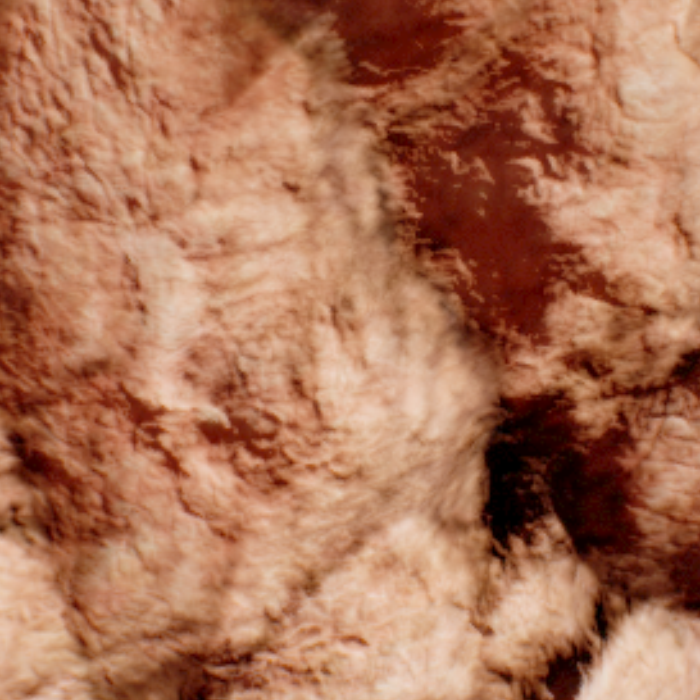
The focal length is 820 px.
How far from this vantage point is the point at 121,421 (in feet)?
5.93

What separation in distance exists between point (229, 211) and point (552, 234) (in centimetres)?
69

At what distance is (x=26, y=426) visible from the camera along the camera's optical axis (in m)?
1.86

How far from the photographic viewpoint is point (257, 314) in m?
1.75

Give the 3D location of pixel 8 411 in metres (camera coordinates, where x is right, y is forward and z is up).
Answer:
(-0.72, 1.86, -0.12)

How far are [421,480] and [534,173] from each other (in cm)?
75

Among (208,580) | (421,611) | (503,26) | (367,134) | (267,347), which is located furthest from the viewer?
(421,611)

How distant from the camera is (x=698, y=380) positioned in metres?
1.94

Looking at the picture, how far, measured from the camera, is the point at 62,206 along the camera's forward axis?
1.68 meters

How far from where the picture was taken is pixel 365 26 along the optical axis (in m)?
1.49

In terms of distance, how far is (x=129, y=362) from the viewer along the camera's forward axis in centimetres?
177

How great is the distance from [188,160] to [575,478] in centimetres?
124

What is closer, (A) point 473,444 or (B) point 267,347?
(B) point 267,347

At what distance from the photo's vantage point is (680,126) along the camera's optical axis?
64.0 inches

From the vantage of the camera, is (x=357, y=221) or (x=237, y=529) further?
(x=237, y=529)

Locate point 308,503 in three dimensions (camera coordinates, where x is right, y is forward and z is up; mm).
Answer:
(-82, 1868, -322)

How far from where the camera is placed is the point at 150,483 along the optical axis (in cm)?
184

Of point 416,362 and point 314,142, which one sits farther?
point 416,362

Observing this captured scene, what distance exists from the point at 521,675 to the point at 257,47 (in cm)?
162

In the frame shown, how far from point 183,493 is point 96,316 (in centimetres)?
42

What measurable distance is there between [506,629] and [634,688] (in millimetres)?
424

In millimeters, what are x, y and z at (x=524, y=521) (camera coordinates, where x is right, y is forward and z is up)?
(450, 2132, -423)

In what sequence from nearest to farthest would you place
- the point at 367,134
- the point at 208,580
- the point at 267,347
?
the point at 367,134 → the point at 267,347 → the point at 208,580
